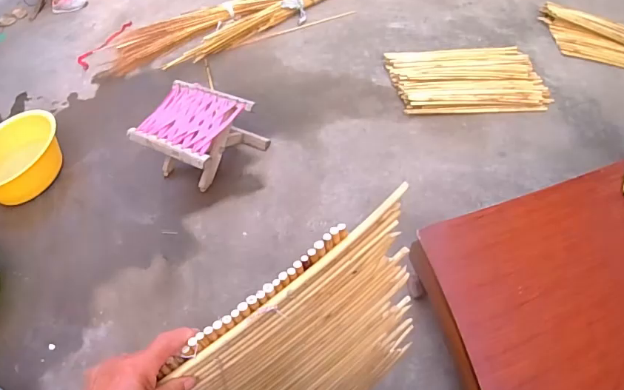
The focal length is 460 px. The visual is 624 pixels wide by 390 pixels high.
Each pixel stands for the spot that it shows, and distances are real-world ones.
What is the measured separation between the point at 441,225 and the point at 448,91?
63.9 centimetres

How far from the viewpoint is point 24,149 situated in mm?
1187

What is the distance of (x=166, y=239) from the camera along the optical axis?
1.09 meters

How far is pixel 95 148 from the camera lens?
1324mm

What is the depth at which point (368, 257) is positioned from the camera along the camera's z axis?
1.577 ft

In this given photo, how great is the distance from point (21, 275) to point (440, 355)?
1057 millimetres

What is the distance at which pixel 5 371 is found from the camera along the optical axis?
2.805 ft

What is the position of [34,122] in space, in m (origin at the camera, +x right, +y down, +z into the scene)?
(-0.848, -0.252, 1.224)

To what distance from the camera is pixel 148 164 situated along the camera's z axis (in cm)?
125.3

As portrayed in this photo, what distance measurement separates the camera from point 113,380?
1.079 ft

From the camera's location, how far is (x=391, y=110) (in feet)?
4.30

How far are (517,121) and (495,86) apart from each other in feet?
0.42

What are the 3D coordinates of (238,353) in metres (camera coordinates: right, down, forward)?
(-0.066, 0.150, 0.412)

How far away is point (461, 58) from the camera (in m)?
1.40

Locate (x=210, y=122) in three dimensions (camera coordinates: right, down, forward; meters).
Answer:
(-0.246, -0.182, 1.103)
